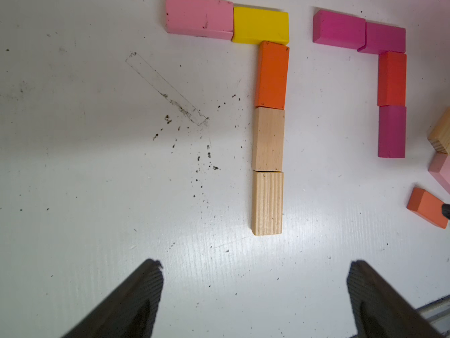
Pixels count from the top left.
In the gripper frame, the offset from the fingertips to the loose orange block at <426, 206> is 219 millimeters to the right, 110 millimeters down and 161 millimeters forward.
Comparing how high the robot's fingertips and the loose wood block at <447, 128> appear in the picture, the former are lower.
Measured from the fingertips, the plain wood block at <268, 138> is 141 millimeters away.
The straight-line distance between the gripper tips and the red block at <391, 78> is 267 millimeters.
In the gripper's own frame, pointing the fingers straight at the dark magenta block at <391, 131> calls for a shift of 162 millimeters to the right and 22 millimeters down.
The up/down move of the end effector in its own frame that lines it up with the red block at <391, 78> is 31 millimeters up.
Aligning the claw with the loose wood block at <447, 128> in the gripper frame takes 255 millimeters to the right and 30 millimeters down.
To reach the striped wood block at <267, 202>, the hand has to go right.
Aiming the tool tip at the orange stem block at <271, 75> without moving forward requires 15 millimeters to the right and 43 millimeters up.
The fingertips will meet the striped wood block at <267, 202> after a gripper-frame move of 11 millimeters to the right, 64 millimeters down and 114 millimeters forward.
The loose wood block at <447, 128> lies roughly 333 millimeters from the fingertips.
